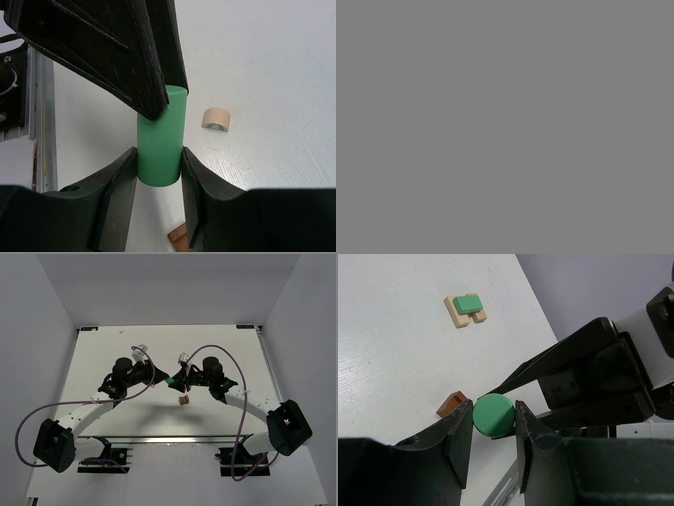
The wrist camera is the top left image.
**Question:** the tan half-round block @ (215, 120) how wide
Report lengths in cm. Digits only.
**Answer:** 4.3

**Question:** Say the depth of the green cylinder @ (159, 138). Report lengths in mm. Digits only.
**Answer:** 122

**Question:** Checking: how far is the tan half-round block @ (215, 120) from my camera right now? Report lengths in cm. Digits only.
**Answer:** 32.3

